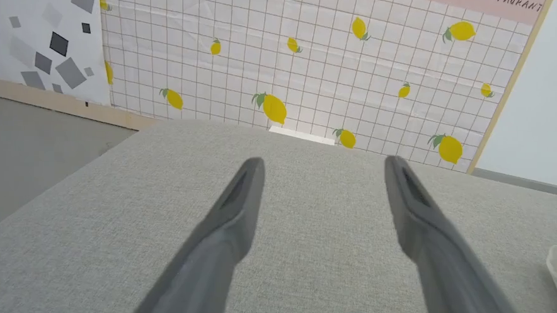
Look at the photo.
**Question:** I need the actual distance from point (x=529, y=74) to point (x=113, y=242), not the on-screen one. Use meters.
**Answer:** 1.25 meters

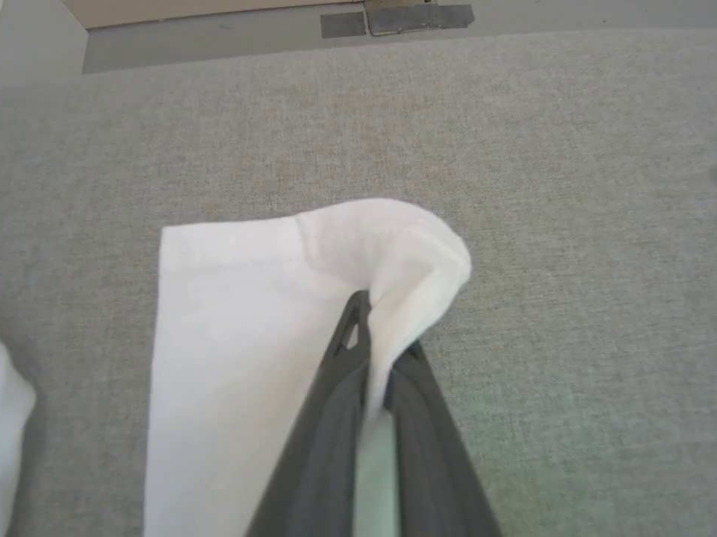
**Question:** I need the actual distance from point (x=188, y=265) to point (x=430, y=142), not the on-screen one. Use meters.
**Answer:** 0.10 meters

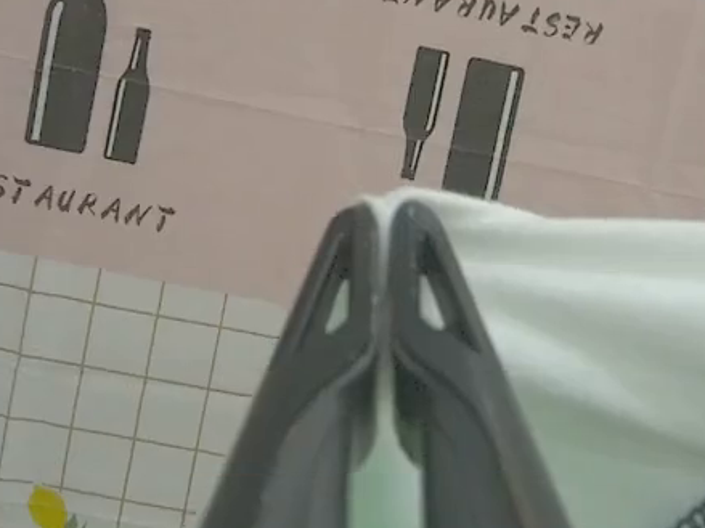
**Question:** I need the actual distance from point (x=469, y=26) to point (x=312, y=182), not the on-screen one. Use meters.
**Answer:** 0.12 meters

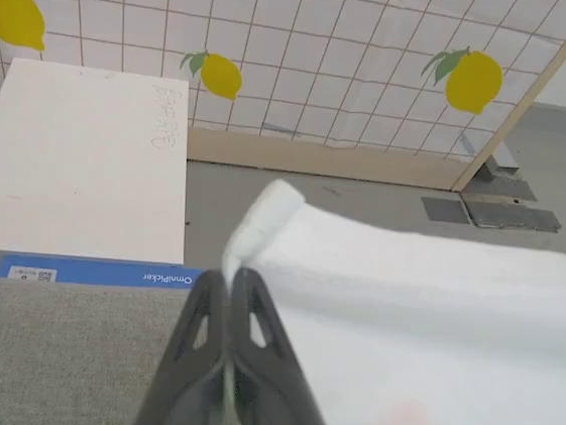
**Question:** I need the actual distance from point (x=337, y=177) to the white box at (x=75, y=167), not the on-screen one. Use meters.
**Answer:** 0.44 meters

